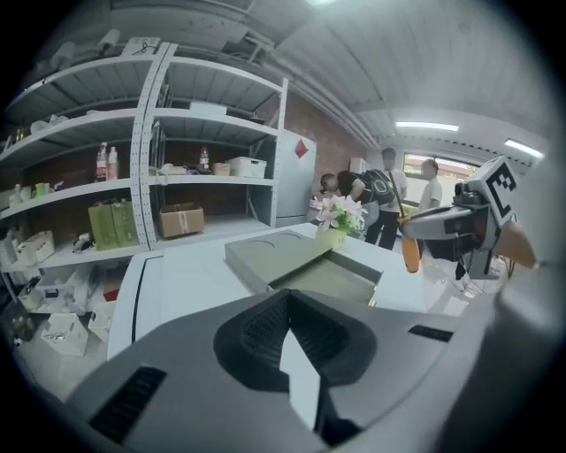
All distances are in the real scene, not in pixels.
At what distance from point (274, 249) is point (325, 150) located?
268.1cm

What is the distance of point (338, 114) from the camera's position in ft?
6.588

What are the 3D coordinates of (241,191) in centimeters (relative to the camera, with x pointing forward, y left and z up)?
(155.4, 52.4, 42.5)

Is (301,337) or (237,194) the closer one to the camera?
(301,337)

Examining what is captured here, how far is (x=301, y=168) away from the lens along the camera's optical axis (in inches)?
51.60

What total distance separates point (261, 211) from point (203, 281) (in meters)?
1.162

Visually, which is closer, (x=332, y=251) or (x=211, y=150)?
(x=332, y=251)

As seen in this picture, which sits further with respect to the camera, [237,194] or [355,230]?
[237,194]

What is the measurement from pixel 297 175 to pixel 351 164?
2.452m

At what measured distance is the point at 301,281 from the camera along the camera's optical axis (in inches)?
10.97

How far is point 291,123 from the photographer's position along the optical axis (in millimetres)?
1744

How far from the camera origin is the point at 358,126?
236.0 cm

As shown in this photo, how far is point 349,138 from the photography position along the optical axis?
2.795 m

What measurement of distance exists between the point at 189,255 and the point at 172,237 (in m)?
0.664

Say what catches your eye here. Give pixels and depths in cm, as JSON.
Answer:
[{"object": "container", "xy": [287, 263], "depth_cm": 27.0}]

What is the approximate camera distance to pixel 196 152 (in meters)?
1.110

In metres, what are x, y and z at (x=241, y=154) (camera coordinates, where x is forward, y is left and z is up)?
(1.408, 0.502, 0.842)

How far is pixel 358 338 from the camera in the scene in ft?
0.139
